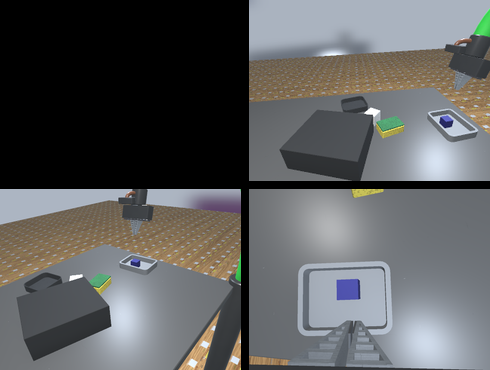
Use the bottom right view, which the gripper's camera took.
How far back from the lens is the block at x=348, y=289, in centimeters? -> 22.8 cm
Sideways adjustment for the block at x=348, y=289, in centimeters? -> 1.9 cm to the left
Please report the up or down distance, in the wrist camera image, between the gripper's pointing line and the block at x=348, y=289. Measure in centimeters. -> 0.1 cm up
